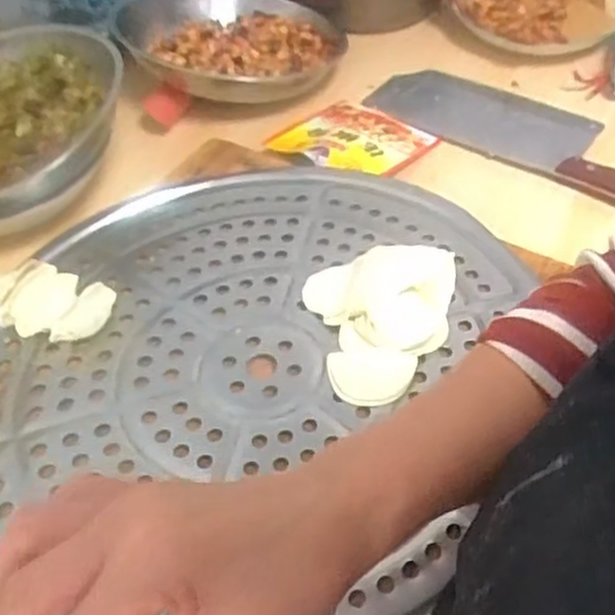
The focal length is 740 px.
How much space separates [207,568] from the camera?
24.7 centimetres

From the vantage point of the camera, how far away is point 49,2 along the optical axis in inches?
39.55

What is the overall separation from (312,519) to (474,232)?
0.38 meters

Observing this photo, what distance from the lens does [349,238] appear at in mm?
595

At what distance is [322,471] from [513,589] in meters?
0.10

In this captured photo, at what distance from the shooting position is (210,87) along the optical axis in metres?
0.73

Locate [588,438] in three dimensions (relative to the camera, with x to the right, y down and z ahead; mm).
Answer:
(89, 41, 223)

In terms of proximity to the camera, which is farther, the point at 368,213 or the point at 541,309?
the point at 368,213

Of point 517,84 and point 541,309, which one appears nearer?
point 541,309

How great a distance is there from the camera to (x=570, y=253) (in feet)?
2.10

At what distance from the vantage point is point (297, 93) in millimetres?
755

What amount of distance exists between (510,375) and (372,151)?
402 millimetres

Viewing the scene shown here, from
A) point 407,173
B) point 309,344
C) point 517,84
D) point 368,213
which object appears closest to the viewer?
point 309,344

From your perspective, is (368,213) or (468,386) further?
(368,213)

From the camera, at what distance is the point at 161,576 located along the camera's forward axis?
24.4 centimetres

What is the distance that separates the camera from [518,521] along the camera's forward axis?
22.9 centimetres

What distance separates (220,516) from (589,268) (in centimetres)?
21.2

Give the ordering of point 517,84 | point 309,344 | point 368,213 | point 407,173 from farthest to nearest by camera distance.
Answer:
point 517,84 → point 407,173 → point 368,213 → point 309,344

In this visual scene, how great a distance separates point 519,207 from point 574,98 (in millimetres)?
176

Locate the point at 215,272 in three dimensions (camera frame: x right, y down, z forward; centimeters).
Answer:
(-6.6, -2.5, 58.4)

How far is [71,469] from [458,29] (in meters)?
0.63

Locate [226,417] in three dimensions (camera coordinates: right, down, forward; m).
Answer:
(-0.050, 0.073, 0.495)

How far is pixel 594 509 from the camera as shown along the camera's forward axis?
0.645ft
